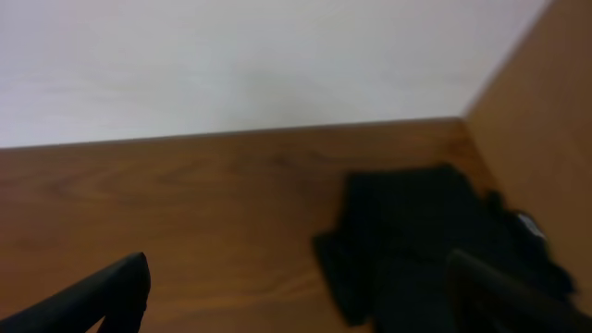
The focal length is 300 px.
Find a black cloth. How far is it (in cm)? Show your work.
Pixel: (416, 215)
Opposite edges: (319, 260), (543, 239)
Size in pixels = √((543 − 319)² + (260 − 239)²) = 225 px
True size ≈ 41.3 cm
Depth = focal length × true size ÷ size in pixels = 300 × 41.3 ÷ 225 = 55.1 cm
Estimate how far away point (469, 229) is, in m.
0.55
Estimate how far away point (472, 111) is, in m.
0.70
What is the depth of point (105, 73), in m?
0.48
